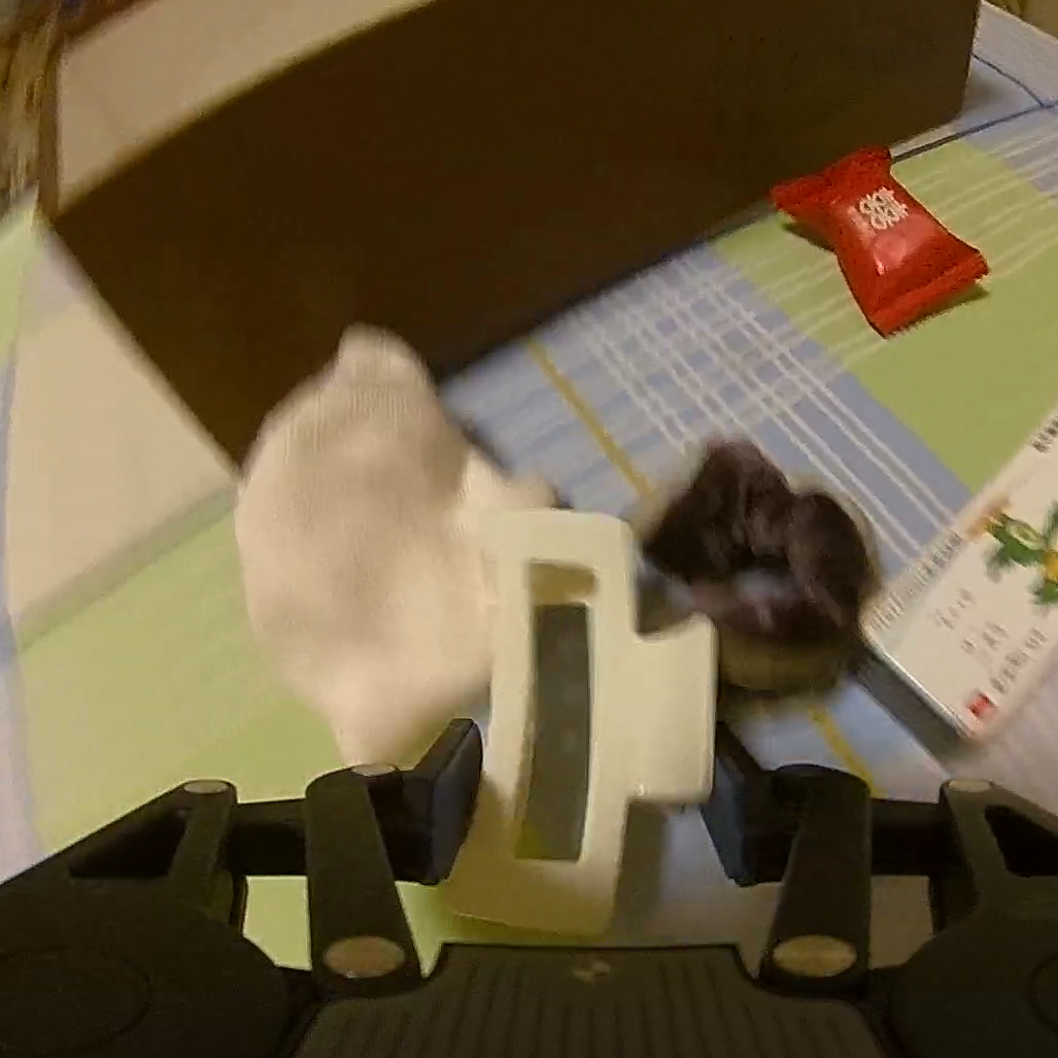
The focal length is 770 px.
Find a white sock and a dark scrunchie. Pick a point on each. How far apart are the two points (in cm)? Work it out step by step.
White sock: at (359, 537), depth ≈ 16.9 cm
Dark scrunchie: at (765, 537), depth ≈ 16.3 cm
Offset across the image ≈ 9.0 cm
Depth offset = 16.9 − 16.3 = 0.6 cm
Straight-line distance = √(offset across the image² + depth offset²) = √(9.0² + 0.6²) = 9.0 cm
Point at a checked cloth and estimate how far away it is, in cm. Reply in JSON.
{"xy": [127, 619], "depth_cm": 21.3}
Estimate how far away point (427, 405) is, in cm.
18.4
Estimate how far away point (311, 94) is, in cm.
14.2
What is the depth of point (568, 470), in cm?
21.9
